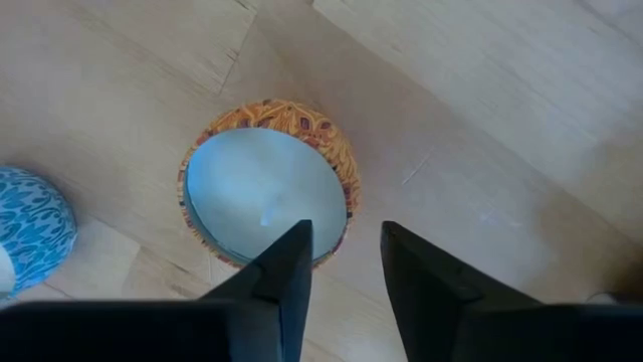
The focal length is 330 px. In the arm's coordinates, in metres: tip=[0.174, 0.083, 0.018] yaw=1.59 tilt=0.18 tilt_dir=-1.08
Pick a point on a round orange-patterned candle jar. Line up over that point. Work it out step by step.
Round orange-patterned candle jar: at (268, 176)
Going straight down, the gripper lands at: (351, 235)
Error right in the picture ≈ -0.028 m
Error up in the picture ≈ 0.020 m
Picture right, in the arm's axes = (cos(yaw), sin(yaw)) = (cos(1.59), sin(1.59)) = (-0.019, 1.000)
Picture up, in the arm's axes = (-sin(yaw), cos(yaw)) = (-1.000, -0.019)
Move = error right × picture right + error up × picture up = -0.028 × (-0.019, 1.000) + 0.020 × (-1.000, -0.019) = (-0.019, -0.028) m
Goal = tip + move = (0.174, 0.083) + (-0.019, -0.028) = (0.155, 0.055) m
Length of the move = √((-0.019)² + (-0.028)²) = 0.034 m
Lined up before moving (within 0.02 m)? 0.034 ≥ 0.02, so no
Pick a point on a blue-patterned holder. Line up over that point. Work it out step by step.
Blue-patterned holder: at (36, 216)
Going straight down, the gripper lands at: (351, 235)
Error right in the picture ≈ -0.137 m
Error up in the picture ≈ -0.012 m, ignoring height (the point only appears above the landing spot because of the viewpoint)
Picture right, in the arm's axes = (cos(yaw), sin(yaw)) = (cos(1.59), sin(1.59)) = (-0.019, 1.000)
Picture up, in the arm's axes = (-sin(yaw), cos(yaw)) = (-1.000, -0.019)
Move = error right × picture right + error up × picture up = -0.137 × (-0.019, 1.000) + (-0.012) × (-1.000, -0.019) = (0.015, -0.137) m
Goal = tip + move = (0.174, 0.083) + (0.015, -0.137) = (0.189, -0.054) m
Length of the move = √(0.015² + (-0.137)²) = 0.138 m
Lined up before moving (within 0.02 m)? 0.138 ≥ 0.02, so no
